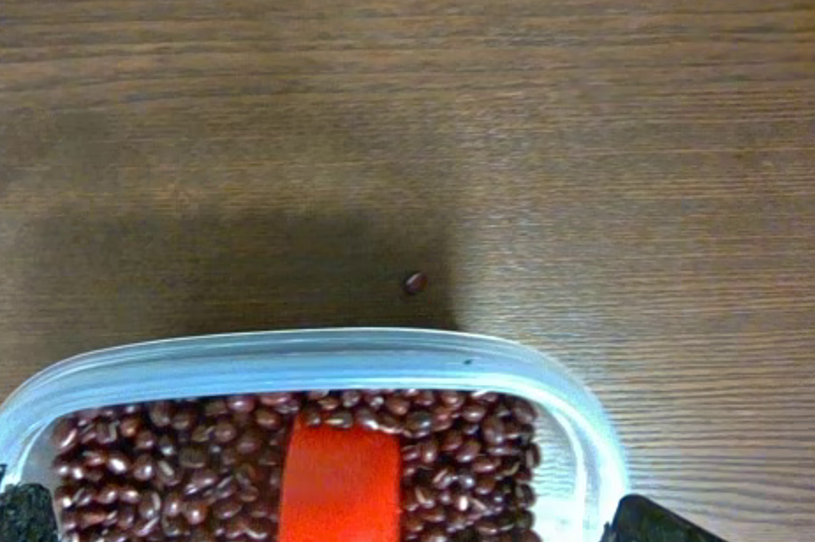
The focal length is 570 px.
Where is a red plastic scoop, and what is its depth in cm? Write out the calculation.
Location: (337, 534)
Edge pixels: (279, 523), (398, 541)
Apparent size = sqrt((398 - 279)^2 + (541 - 523)^2) = 120 px
Real size: about 3.3 cm
Distance = focal length * real size / apparent size = 570 * 3.3 / 120 = 15.7 cm
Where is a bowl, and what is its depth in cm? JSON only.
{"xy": [305, 358], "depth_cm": 12.6}
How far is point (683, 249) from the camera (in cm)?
19.9
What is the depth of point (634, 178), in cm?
19.2
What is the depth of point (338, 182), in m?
0.19
